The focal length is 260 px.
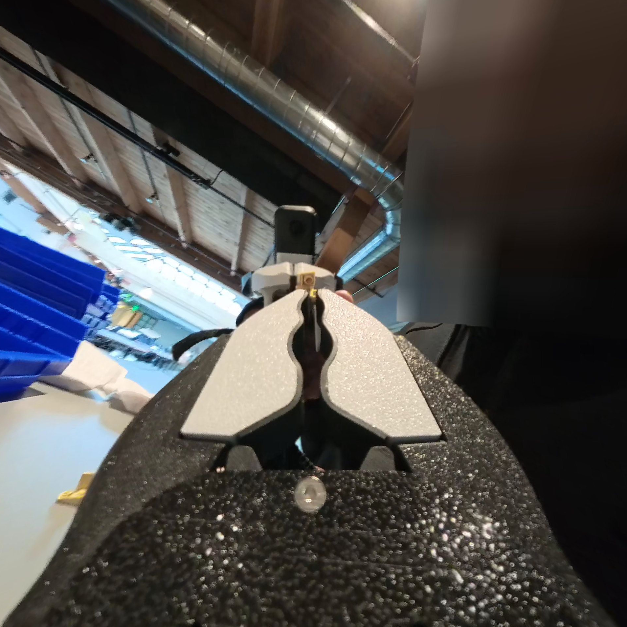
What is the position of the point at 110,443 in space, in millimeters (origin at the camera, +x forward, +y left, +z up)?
(315, 241, -155)

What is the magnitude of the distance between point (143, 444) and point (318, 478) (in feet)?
0.135

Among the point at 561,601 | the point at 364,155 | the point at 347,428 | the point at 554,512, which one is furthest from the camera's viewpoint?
the point at 364,155

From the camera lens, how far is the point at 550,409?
0.729 ft

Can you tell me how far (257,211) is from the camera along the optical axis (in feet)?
13.699

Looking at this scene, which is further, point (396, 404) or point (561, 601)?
point (396, 404)

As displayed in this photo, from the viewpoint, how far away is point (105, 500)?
0.051 meters

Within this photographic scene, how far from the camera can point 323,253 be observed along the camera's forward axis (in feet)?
6.883

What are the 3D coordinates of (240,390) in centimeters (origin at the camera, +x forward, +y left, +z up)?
(7.4, 2.0, -2.1)

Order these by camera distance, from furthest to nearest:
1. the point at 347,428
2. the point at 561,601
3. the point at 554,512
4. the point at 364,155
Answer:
the point at 364,155 → the point at 554,512 → the point at 347,428 → the point at 561,601

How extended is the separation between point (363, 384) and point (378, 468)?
2.3cm

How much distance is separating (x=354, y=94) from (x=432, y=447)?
9.595 ft

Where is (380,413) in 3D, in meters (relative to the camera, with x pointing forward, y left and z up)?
(0.068, -0.017, -0.026)

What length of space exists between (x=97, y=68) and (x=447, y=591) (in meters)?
3.193

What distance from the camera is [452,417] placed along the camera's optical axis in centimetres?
6.7

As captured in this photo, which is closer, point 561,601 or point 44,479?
point 561,601

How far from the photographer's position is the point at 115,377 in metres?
0.497

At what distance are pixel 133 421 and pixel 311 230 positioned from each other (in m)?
0.248

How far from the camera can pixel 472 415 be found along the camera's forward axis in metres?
0.068

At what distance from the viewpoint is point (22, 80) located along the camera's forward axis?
12.344ft

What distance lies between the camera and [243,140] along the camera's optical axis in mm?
2299

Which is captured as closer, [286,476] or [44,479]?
[286,476]

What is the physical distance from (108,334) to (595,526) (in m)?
5.334
